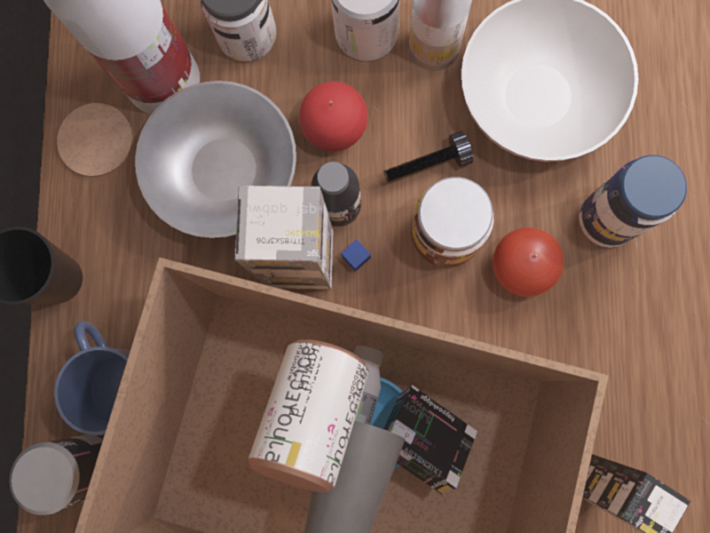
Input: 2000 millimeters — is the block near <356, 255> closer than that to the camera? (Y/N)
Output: Y
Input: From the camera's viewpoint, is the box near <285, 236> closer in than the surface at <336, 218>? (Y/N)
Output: Y
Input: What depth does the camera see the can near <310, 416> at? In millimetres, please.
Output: ~605 millimeters
